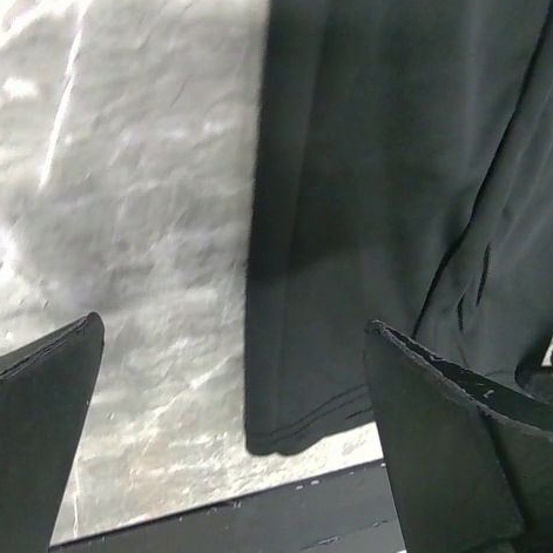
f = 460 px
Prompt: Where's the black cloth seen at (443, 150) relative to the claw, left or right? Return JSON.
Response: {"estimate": "right"}

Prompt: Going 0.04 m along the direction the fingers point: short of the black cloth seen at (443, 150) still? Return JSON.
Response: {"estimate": true}

